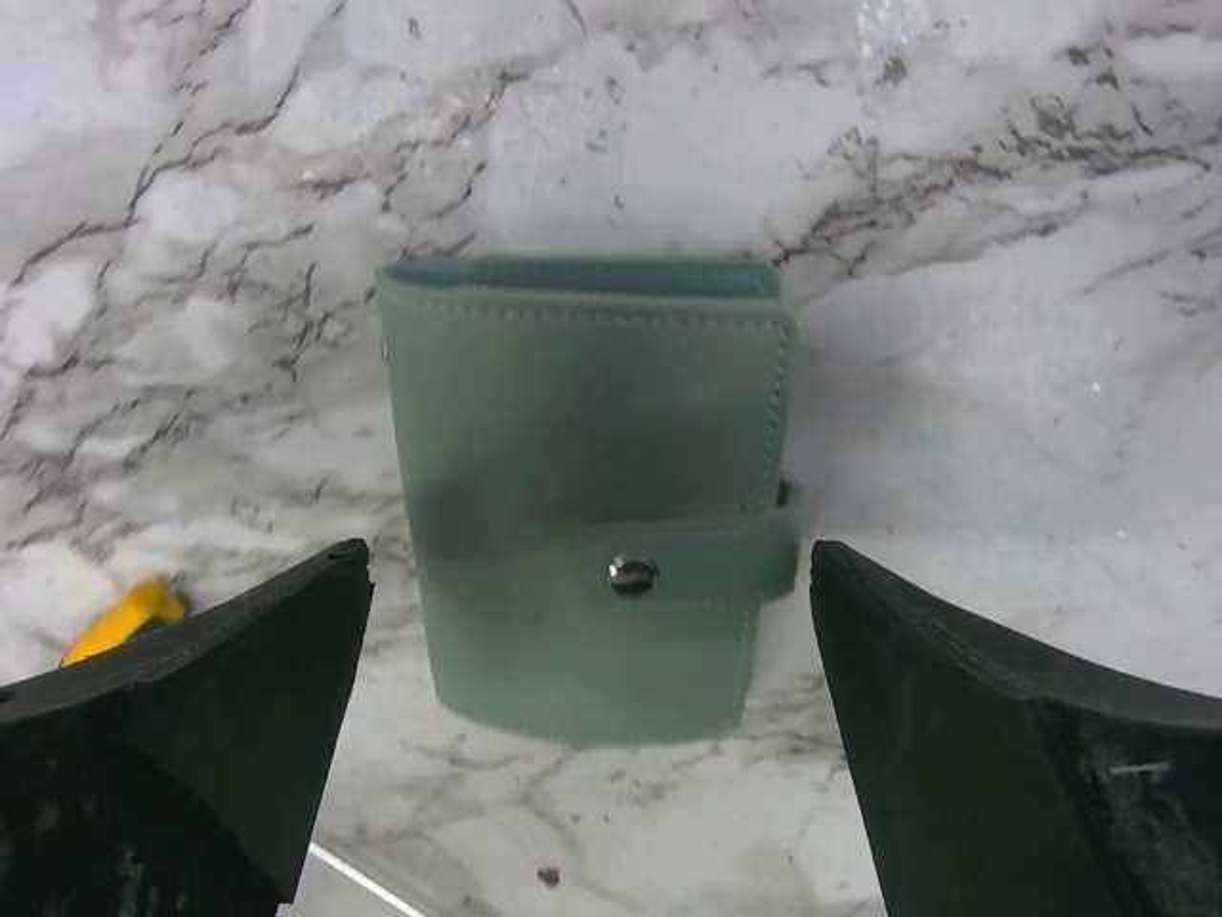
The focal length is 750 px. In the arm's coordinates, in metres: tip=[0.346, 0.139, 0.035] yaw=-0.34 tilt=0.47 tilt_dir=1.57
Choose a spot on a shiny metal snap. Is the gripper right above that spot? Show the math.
Shiny metal snap: pixel (631, 570)
Spot straight below the gripper: (587, 562)
Error right in the picture ≈ 0.009 m
Error up in the picture ≈ 0.001 m
Picture right, in the arm's axes = (cos(yaw), sin(yaw)) = (cos(-0.34), sin(-0.34)) = (0.943, -0.333)
Picture up, in the arm's axes = (-sin(yaw), cos(yaw)) = (0.333, 0.943)
Move = error right · picture right + error up · picture up = 0.009 · (0.943, -0.333) + 0.001 · (0.333, 0.943) = (0.009, -0.002) m
Goal = tip + move = (0.346, 0.139) + (0.009, -0.002) = (0.355, 0.137) m
Length of the move = √(0.009² + (-0.002)²) = 0.009 m
Lined up (within 0.02 m)? 0.009 < 0.02, so yes
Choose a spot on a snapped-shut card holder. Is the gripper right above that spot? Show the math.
Snapped-shut card holder: pixel (575, 423)
Spot straight below the gripper: (587, 562)
Error right in the picture ≈ -0.001 m
Error up in the picture ≈ 0.030 m
Picture right, in the arm's axes = (cos(yaw), sin(yaw)) = (cos(-0.34), sin(-0.34)) = (0.943, -0.333)
Picture up, in the arm's axes = (-sin(yaw), cos(yaw)) = (0.333, 0.943)
Move = error right · picture right + error up · picture up = -0.001 · (0.943, -0.333) + 0.030 · (0.333, 0.943) = (0.009, 0.029) m
Goal = tip + move = (0.346, 0.139) + (0.009, 0.029) = (0.355, 0.168) m
Length of the move = √(0.009² + 0.029²) = 0.030 m
Lined up (within 0.02 m)? 0.030 ≥ 0.02, so no
